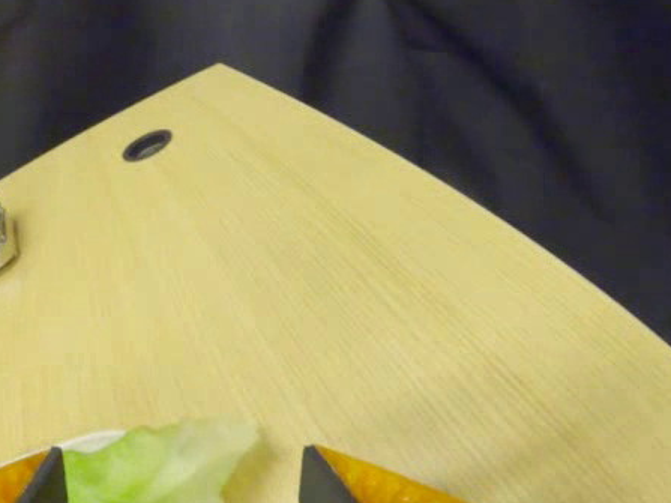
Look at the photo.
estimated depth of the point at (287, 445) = 20 centimeters
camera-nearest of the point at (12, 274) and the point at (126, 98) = the point at (12, 274)
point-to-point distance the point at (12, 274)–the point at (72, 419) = 19 centimeters
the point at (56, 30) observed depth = 56 centimeters
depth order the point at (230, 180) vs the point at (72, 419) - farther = the point at (230, 180)
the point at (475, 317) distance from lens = 23 centimeters
